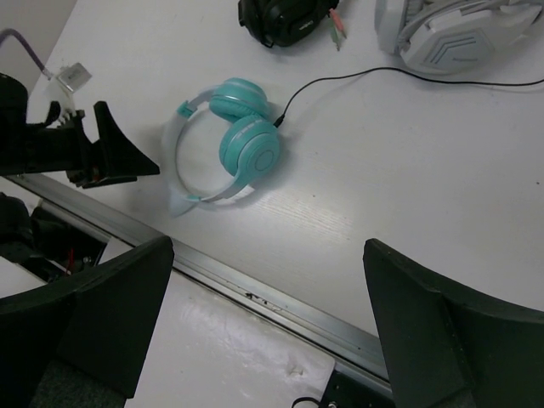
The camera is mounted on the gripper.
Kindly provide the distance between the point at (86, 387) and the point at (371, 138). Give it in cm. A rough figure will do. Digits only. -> 43
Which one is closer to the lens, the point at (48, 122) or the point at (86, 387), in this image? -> point at (86, 387)
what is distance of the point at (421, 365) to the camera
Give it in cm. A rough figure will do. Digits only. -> 9
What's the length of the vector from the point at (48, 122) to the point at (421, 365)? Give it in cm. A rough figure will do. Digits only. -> 46
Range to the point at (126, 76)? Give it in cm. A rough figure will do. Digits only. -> 64
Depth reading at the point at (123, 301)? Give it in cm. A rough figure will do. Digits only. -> 10
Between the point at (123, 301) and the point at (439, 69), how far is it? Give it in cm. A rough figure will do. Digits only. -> 43
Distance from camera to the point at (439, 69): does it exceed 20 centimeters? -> Yes.
